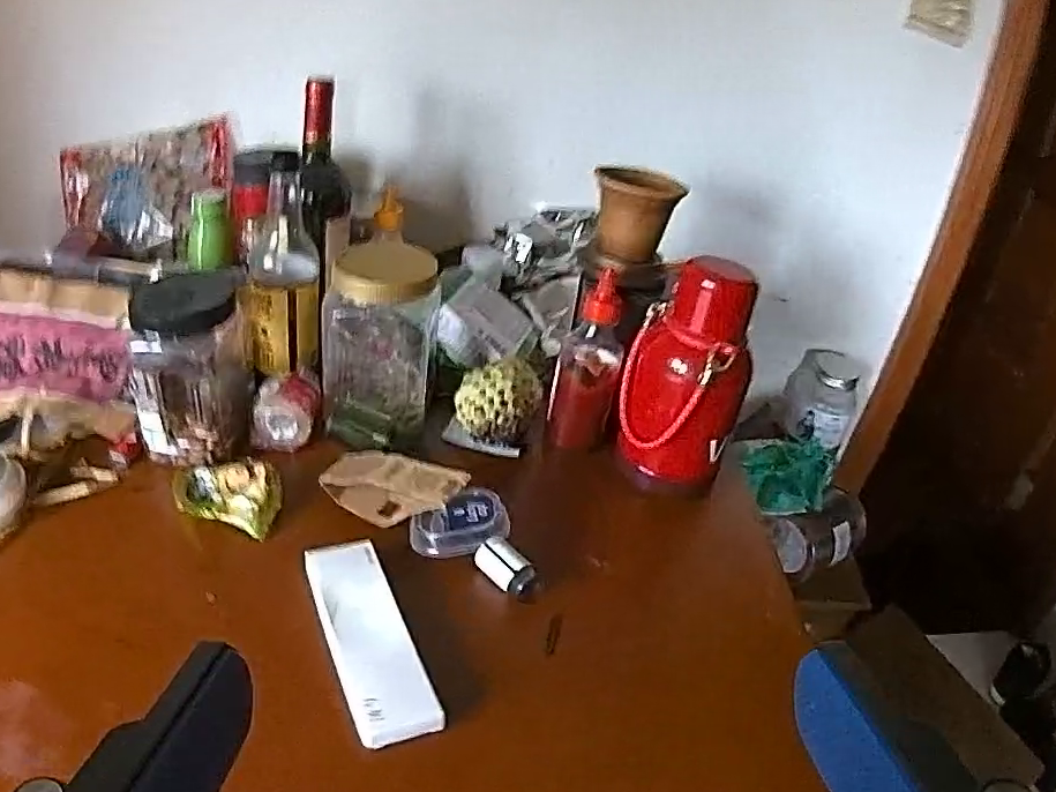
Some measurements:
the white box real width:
0.053m
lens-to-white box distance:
0.418m
